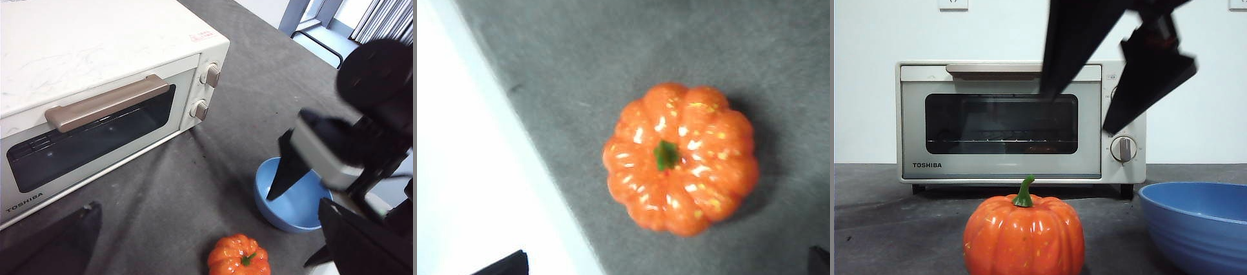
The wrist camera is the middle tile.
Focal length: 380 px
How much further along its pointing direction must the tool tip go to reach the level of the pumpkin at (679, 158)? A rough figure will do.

Looking down the gripper's axis, the fingertips are behind the pumpkin at (679, 158) by 3 in.

